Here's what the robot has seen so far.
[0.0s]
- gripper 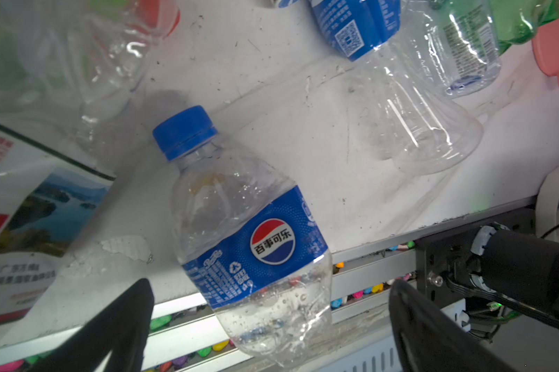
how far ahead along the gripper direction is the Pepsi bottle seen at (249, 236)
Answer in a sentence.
Along the tool axis, the Pepsi bottle seen at (249, 236) sits beyond the tool tip by 42 mm.
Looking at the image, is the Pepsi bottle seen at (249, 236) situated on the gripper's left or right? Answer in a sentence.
For alignment with the Pepsi bottle seen at (249, 236), the direction of travel is left.
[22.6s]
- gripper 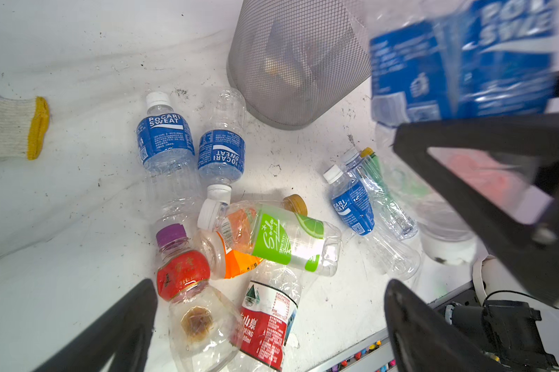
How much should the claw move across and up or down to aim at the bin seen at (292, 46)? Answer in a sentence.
Aiming the tool tip at the bin seen at (292, 46) without moving forward requires 28 mm to the right and 75 mm up.
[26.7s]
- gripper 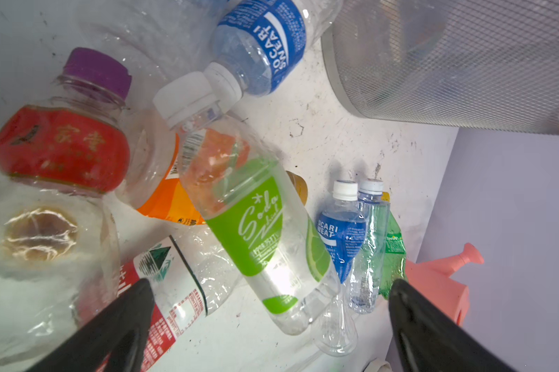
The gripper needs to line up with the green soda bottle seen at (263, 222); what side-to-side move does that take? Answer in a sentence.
With respect to the gripper tips, the lateral displacement of the green soda bottle seen at (263, 222) is 4 mm to the left.
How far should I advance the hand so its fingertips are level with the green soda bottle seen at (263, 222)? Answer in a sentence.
In the pointing direction, the distance still to close between the jaws and the green soda bottle seen at (263, 222) is 41 mm.
